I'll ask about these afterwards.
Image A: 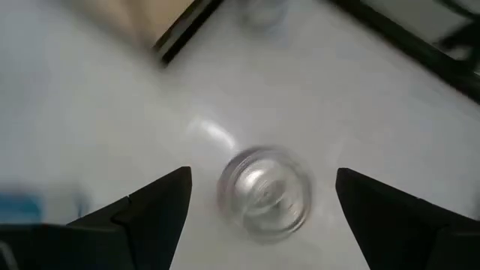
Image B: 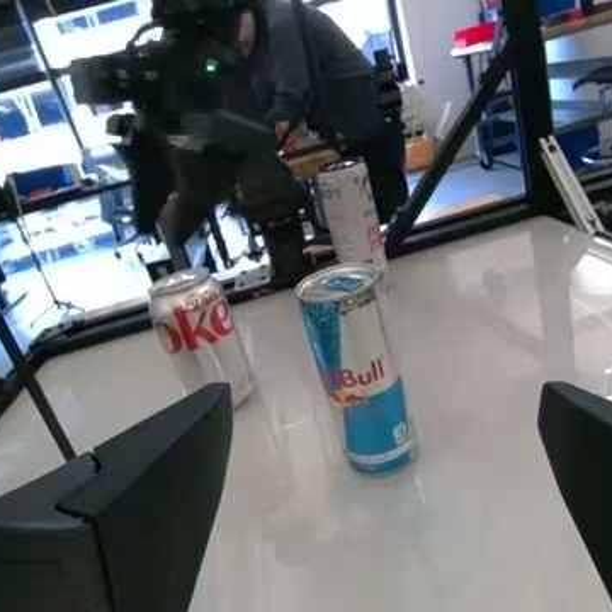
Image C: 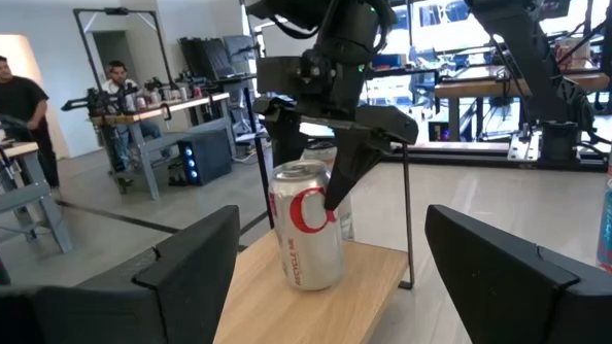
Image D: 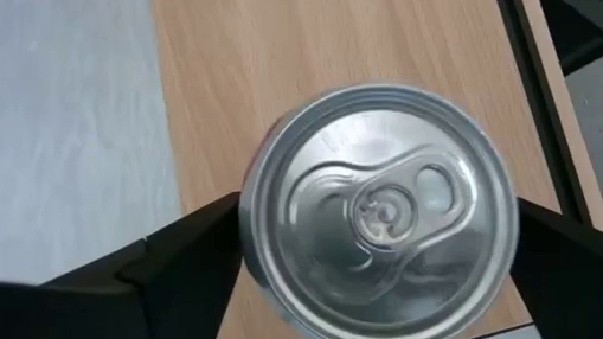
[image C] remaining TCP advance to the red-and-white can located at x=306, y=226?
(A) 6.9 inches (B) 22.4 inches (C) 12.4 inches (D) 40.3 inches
A
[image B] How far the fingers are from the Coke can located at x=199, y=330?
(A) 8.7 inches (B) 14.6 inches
B
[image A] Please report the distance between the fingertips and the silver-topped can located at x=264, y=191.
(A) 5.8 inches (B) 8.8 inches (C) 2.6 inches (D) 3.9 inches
A
